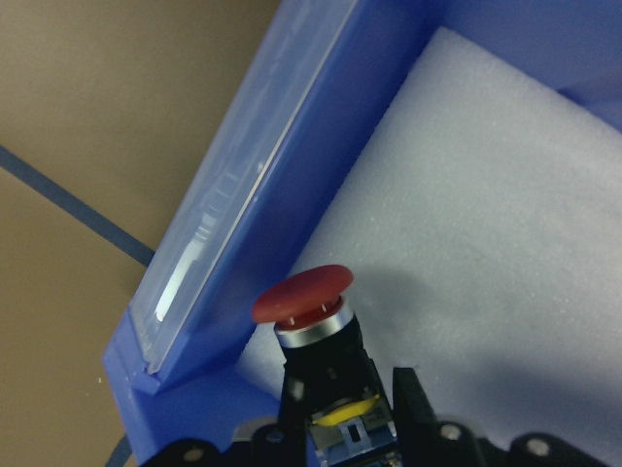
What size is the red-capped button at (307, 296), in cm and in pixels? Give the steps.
Real size ≈ 3.7 cm
Opposite edges: (253, 318), (352, 280)
Size in the image = √((352 - 253)² + (318 - 280)²) = 106 px
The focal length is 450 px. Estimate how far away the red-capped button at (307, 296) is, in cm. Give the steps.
Distance = focal length × real size / size in the image = 450 × 3.7 / 106 = 15.7 cm
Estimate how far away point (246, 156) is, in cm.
15.8
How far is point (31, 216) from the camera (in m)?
0.235
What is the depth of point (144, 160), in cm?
22.3
